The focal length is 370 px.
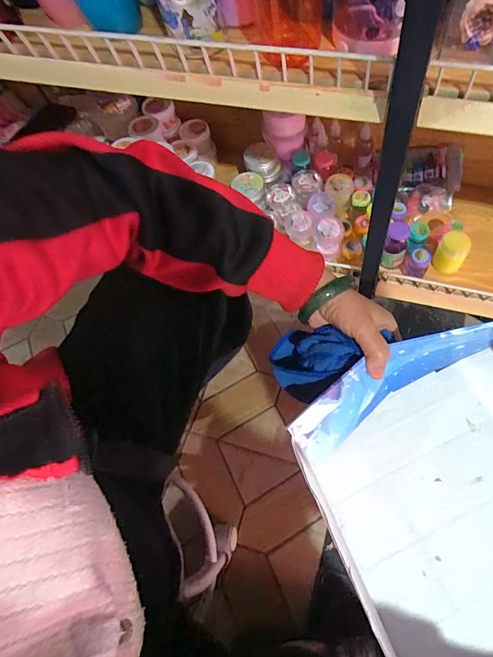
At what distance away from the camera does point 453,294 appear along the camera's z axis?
642mm

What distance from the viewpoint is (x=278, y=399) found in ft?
2.471

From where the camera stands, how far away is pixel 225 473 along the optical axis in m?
0.730

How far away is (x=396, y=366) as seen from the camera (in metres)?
0.369

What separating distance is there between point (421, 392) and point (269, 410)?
39.4cm

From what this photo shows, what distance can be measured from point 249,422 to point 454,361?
0.452m

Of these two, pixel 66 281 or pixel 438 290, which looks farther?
pixel 438 290

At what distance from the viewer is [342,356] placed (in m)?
0.358

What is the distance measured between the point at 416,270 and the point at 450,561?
45.4cm

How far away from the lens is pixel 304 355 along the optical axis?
0.381 metres

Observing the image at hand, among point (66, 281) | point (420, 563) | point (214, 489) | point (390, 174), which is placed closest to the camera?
point (66, 281)

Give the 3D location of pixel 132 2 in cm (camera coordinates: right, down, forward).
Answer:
(-15.1, -44.0, 48.0)

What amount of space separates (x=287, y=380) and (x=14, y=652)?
26.3 cm

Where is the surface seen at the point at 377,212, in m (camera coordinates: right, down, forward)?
(0.184, -0.162, 0.482)

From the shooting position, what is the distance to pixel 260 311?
0.834 meters

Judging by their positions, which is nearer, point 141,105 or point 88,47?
point 88,47

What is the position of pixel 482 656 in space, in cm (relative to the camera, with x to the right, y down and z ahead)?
(21.4, 29.2, 33.9)

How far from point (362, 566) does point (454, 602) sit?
87 mm

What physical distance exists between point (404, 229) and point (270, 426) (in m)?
0.448

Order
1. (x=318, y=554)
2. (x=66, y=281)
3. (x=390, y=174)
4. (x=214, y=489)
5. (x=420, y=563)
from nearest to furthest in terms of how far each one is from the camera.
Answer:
(x=66, y=281)
(x=420, y=563)
(x=390, y=174)
(x=318, y=554)
(x=214, y=489)

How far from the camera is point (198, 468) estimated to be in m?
0.742

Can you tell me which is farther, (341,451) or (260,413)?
(260,413)

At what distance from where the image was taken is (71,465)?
0.661ft
